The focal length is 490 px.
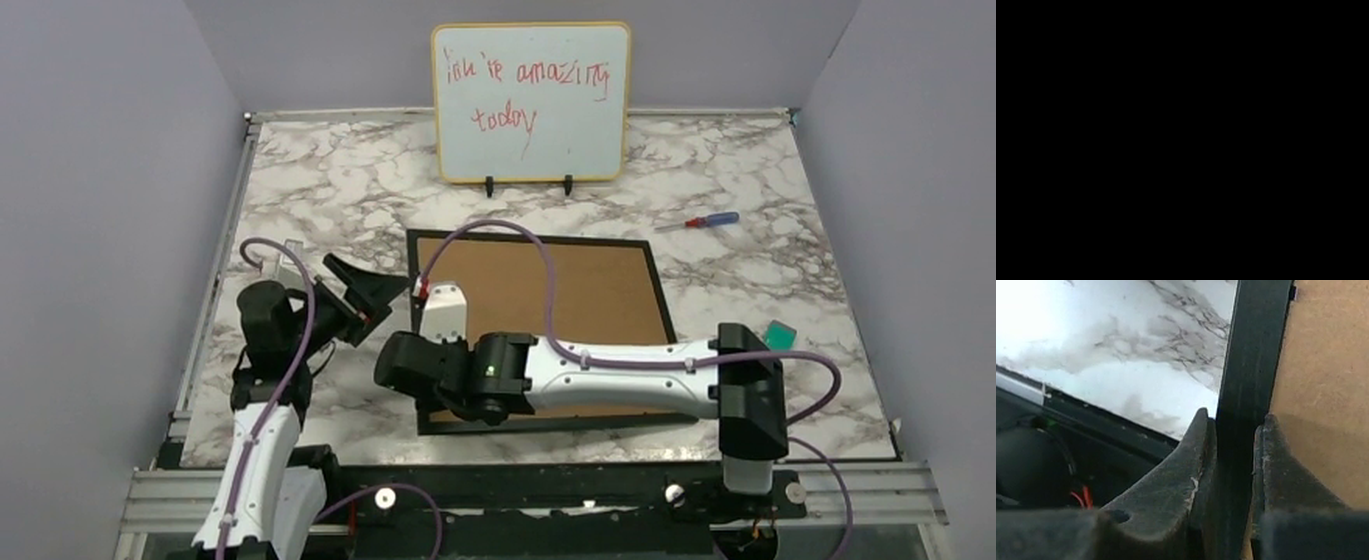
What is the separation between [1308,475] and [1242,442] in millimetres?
56

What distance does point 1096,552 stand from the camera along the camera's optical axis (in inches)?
1.67

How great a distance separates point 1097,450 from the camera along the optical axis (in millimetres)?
328

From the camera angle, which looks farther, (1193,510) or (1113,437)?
(1113,437)

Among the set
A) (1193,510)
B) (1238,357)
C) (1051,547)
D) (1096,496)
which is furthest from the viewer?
(1096,496)

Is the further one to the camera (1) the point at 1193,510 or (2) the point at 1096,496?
(2) the point at 1096,496

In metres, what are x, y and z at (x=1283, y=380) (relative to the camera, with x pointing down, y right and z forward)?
(-0.012, 0.030, 0.146)

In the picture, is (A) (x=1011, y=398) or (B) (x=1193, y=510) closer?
(B) (x=1193, y=510)

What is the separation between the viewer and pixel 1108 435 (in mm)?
327

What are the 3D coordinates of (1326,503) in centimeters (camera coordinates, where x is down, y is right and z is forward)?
(1.4, 2.5, 8.4)

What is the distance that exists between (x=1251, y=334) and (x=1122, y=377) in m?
0.181

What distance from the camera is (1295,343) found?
140 mm

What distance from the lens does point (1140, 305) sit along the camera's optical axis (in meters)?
0.293

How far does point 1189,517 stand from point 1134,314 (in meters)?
0.232

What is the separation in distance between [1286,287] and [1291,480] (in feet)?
0.202

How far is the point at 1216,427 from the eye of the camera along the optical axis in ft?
0.463

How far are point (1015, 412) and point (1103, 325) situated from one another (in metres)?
0.089

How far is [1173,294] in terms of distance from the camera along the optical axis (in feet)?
0.923

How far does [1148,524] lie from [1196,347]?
0.714 ft

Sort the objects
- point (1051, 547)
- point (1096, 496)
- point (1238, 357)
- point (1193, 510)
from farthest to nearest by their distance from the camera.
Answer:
point (1096, 496) > point (1238, 357) > point (1193, 510) > point (1051, 547)

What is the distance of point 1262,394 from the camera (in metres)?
0.146

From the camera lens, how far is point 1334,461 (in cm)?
15.3

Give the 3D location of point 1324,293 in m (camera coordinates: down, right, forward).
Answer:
(-0.036, 0.040, 0.132)
